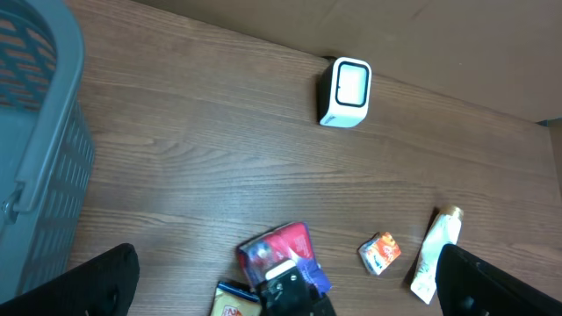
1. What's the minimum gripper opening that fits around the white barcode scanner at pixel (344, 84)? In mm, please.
Just about 104 mm.
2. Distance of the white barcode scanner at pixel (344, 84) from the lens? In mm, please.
That's 555 mm.
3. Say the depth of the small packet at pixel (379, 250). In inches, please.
About 22.5 in from the camera.
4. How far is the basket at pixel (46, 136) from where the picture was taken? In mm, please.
It's roughly 201 mm from the lens.
